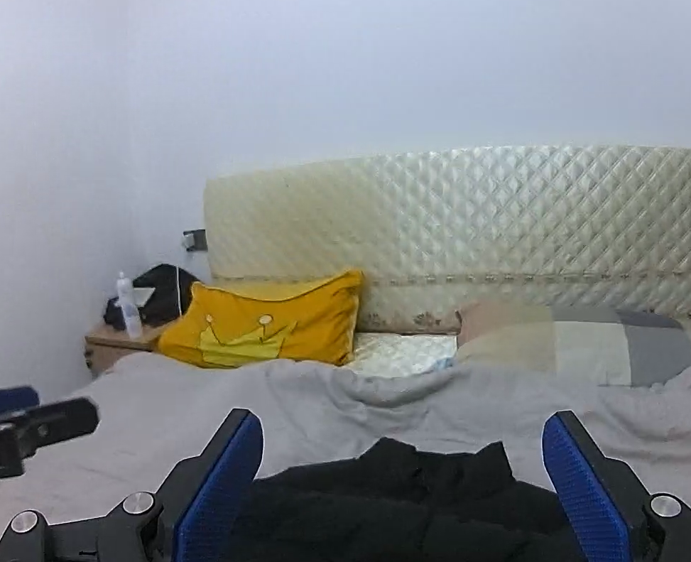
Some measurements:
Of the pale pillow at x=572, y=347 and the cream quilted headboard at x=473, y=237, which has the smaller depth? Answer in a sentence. Looking at the pale pillow at x=572, y=347 and the cream quilted headboard at x=473, y=237, the camera sits closer to the pale pillow.
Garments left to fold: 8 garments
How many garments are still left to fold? There are 8 garments left to fold.
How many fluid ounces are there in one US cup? There are 8 US fluid ounces in one US cup.
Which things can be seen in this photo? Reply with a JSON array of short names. ["headboard", "pillow with a crown design", "colour-block pillow", "bed cover", "dark garment", "bottle", "bedside table", "gripper fingers"]
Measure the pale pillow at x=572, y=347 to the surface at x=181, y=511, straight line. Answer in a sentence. The segment joining the pale pillow at x=572, y=347 and the surface at x=181, y=511 has a length of 88.7 cm.
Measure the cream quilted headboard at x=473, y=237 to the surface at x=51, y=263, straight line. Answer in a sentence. The distance of the cream quilted headboard at x=473, y=237 from the surface at x=51, y=263 is about 139.5 cm.
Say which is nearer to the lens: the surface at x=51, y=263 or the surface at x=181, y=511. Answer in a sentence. When the surface at x=51, y=263 and the surface at x=181, y=511 are compared by distance to the camera, the closer is the surface at x=181, y=511.
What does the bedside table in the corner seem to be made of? The bedside table seems to be made of wood.
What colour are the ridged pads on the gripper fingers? The ridged pads are blue.
